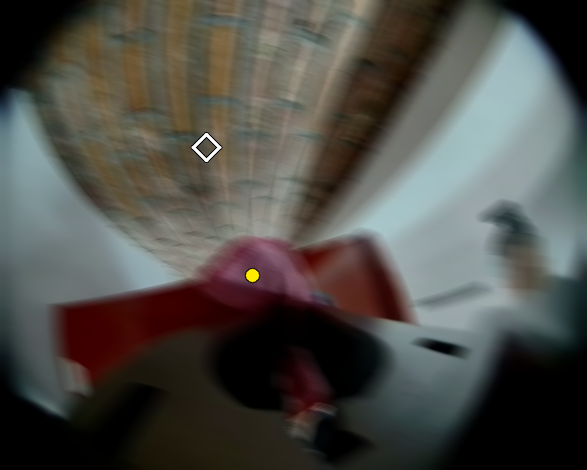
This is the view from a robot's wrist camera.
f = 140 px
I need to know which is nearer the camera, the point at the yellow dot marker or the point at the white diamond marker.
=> the point at the yellow dot marker
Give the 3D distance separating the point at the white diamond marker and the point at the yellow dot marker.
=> 24.6 cm
